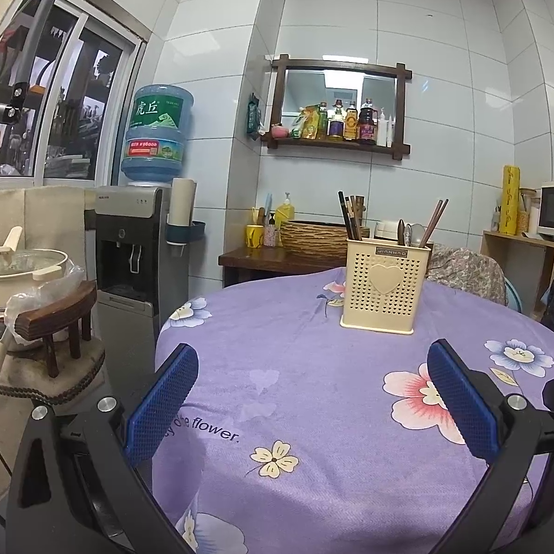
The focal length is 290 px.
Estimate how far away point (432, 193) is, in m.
1.412
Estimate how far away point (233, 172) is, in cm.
113.5
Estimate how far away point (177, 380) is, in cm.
9.0
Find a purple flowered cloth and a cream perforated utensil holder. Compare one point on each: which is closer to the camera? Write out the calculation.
Purple flowered cloth: at (313, 396), depth: about 28.9 cm
Cream perforated utensil holder: at (385, 285), depth: about 46.8 cm
Depths: 28.9 < 46.8
Answer: purple flowered cloth
